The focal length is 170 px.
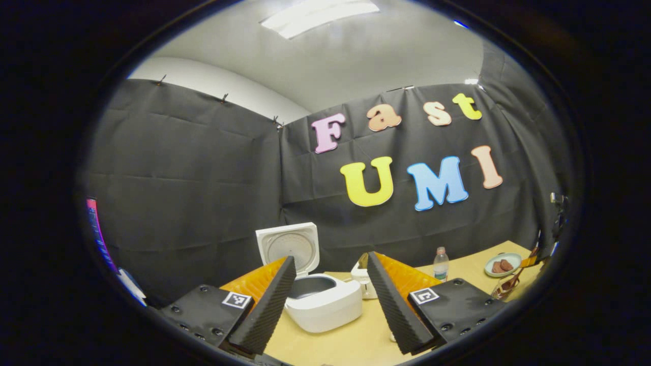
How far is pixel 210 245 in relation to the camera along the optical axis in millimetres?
715

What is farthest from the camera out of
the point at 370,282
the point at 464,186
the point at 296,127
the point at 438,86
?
the point at 296,127

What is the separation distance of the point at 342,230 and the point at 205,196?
35.99 inches

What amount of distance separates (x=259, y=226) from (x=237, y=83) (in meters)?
2.233

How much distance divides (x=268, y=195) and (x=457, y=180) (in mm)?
1342

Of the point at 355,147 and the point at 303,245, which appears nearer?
the point at 303,245

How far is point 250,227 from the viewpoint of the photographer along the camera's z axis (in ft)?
3.278

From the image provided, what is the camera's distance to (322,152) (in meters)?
1.228

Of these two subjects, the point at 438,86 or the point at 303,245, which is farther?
the point at 438,86

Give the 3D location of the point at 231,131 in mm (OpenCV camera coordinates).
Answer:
(-723, -459, 1025)

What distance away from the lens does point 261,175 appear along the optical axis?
1205 mm

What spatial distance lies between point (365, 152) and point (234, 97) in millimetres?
1895

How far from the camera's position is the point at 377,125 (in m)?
1.049

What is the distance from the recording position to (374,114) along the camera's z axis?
1.080m

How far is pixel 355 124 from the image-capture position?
114.5 cm

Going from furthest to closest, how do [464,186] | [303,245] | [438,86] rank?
[438,86], [464,186], [303,245]

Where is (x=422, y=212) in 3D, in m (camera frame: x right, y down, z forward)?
(0.581, 0.190, 0.846)

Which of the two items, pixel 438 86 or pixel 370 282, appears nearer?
pixel 370 282

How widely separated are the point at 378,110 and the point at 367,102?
14.4 centimetres

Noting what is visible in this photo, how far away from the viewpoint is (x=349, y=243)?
1010 millimetres

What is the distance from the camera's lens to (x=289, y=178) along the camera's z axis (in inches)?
51.80

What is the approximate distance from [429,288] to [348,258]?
105.5cm

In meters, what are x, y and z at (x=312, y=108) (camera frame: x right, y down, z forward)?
(-0.288, -1.786, 2.975)
